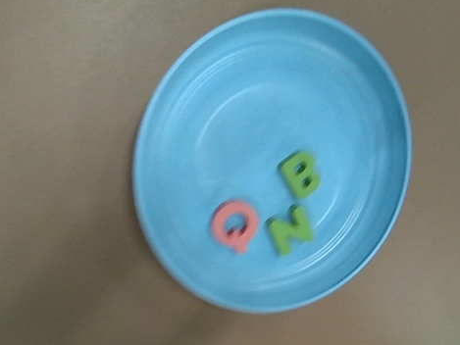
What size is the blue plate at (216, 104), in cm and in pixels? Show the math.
True span ≈ 19.4 cm
Edge pixels: (203, 298), (341, 24)
Apparent span = √((341 − 203)² + (298 − 24)²) = 307 px
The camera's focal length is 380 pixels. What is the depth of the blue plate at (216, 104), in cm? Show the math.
Distance from the camera = focal length × true span / apparent span = 380 × 19.4 / 307 = 24.0 cm
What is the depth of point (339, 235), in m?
0.298
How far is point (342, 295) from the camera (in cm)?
32.4
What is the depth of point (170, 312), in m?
0.277
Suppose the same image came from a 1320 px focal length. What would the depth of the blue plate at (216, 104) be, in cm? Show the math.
Distance from the camera = focal length × true span / apparent span = 1320 × 19.4 / 307 = 83.4 cm
